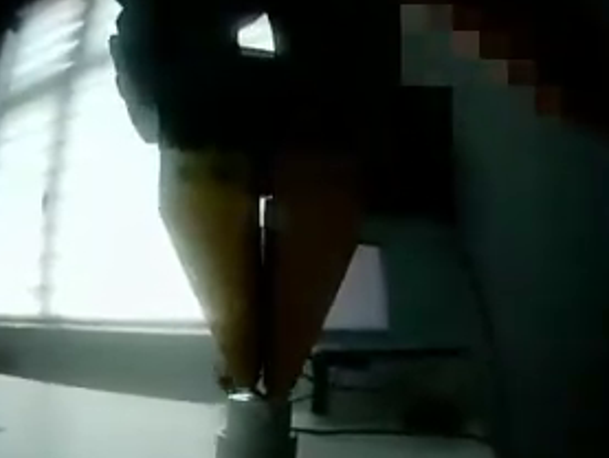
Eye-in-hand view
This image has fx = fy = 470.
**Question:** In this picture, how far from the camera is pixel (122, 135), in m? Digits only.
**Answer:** 1.76

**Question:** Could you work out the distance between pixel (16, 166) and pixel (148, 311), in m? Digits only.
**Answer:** 1.14

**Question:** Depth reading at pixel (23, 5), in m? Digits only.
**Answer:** 2.37

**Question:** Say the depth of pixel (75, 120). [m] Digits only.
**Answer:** 1.89

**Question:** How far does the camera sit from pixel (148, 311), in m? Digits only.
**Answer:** 1.53

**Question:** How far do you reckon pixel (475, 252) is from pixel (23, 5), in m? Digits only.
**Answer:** 2.90

